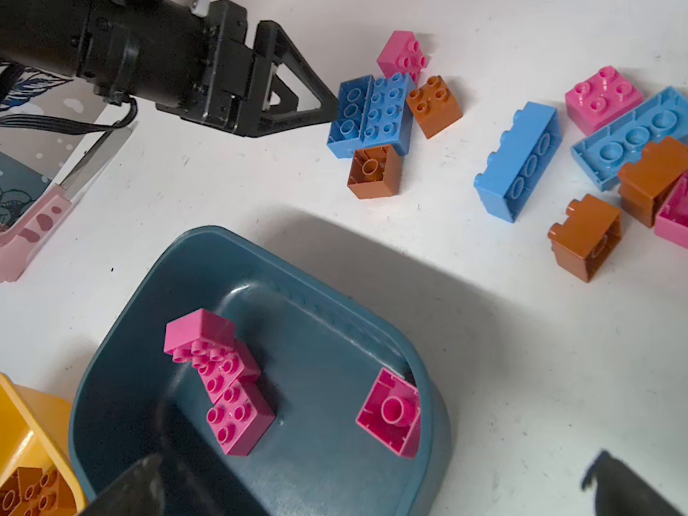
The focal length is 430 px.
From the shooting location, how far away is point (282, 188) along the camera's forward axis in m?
0.398

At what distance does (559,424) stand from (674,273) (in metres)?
0.094

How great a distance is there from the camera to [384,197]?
0.326 meters

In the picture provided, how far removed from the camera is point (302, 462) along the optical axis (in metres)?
0.280

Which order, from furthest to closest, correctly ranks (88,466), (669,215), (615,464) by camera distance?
(88,466), (669,215), (615,464)

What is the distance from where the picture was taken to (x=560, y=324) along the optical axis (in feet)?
0.763

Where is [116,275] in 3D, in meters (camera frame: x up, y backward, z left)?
(-0.015, -0.480, 0.235)

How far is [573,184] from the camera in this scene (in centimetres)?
25.7

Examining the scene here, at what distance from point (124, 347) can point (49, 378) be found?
7.59 inches

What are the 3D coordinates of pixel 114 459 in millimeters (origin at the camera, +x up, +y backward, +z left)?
(-123, -308, 149)

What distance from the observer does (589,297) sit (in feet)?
0.755

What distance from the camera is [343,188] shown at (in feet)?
1.176

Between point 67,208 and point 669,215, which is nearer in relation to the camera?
point 669,215

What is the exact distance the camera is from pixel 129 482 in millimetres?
89

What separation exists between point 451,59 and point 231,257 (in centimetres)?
23.5

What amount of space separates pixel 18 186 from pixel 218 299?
0.536 meters

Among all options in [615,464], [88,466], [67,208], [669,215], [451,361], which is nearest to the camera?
[615,464]

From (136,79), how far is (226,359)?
0.176 m

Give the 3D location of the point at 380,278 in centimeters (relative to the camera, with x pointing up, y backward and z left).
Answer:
(-1.3, -30.6, -2.7)

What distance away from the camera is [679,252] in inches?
8.43

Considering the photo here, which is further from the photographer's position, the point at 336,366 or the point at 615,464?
the point at 336,366

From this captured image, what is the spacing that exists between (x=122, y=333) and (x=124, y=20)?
0.649ft

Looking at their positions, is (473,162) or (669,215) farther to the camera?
(473,162)
